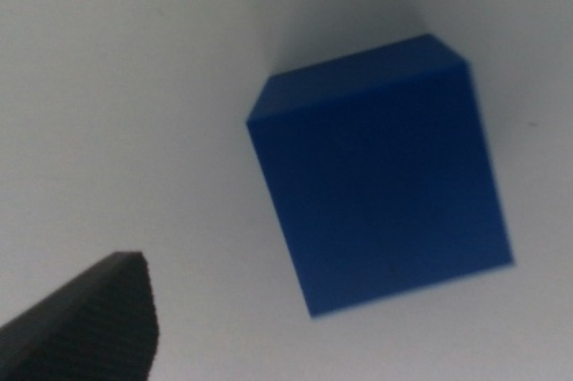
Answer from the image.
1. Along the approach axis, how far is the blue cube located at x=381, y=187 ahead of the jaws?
2.5 cm.
